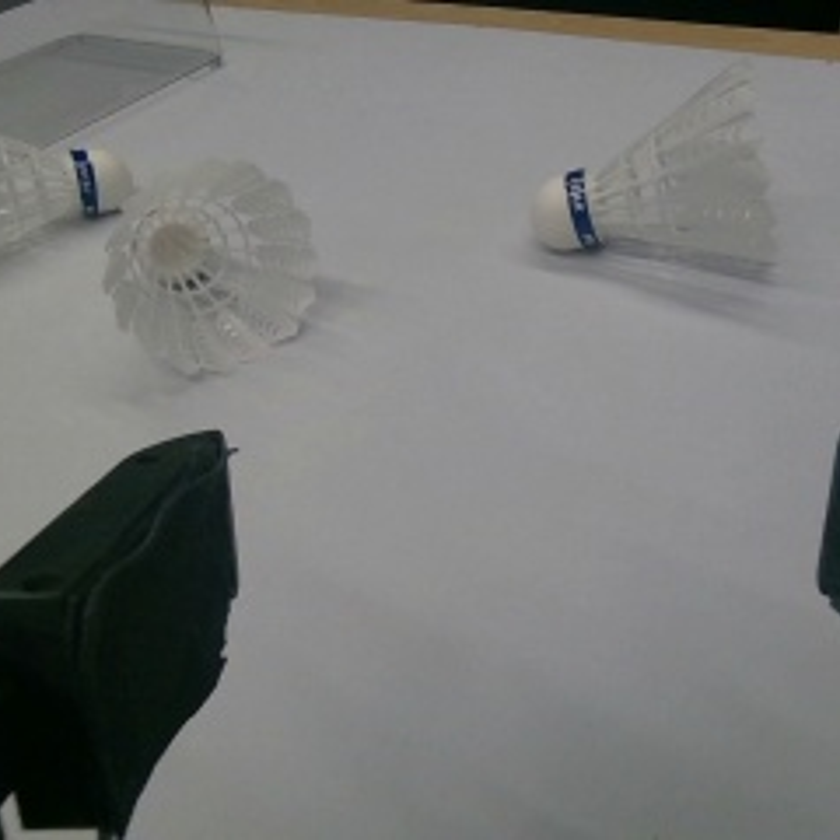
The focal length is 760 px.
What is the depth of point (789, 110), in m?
0.331
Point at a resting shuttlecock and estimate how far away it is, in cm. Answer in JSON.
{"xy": [673, 201], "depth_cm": 23.7}
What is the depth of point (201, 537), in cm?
8.5
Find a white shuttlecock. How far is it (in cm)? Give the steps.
Location: (211, 278)
Edges: (118, 314), (306, 220)
Size in the image = √((306 − 118)² + (314 − 220)²) = 210 px
Real size ≈ 6.2 cm
Depth = focal length × real size ÷ size in the image = 760 × 6.2 ÷ 210 = 22.4 cm
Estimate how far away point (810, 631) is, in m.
0.158
